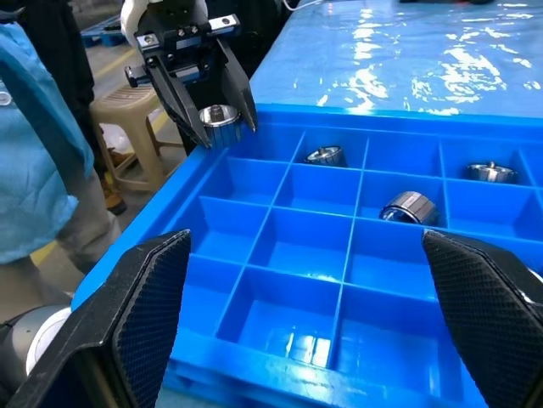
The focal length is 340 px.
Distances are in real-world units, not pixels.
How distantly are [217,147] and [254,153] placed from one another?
0.05 meters

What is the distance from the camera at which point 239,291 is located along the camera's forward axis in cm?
18.5

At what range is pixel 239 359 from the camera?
13.3cm

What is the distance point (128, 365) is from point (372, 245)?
0.575 ft

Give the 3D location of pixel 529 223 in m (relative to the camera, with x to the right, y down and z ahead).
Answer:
(0.163, 0.011, 0.207)

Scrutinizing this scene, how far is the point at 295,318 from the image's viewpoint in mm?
190

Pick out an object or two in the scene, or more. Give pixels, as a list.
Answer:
- beige stool (127, 110)

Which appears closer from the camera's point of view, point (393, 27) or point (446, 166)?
point (446, 166)

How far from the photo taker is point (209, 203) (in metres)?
0.23

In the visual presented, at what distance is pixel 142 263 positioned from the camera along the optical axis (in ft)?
0.24

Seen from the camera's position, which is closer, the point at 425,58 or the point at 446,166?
the point at 446,166

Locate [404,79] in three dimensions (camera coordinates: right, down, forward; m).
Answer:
(0.180, -0.167, 0.436)

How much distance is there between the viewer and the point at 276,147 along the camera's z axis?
29.0 cm

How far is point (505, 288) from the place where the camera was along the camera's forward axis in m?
0.07

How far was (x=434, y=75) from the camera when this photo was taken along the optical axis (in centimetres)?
43.8

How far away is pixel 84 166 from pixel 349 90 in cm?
58.9

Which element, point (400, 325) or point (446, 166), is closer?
point (400, 325)

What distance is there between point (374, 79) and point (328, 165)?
247 millimetres
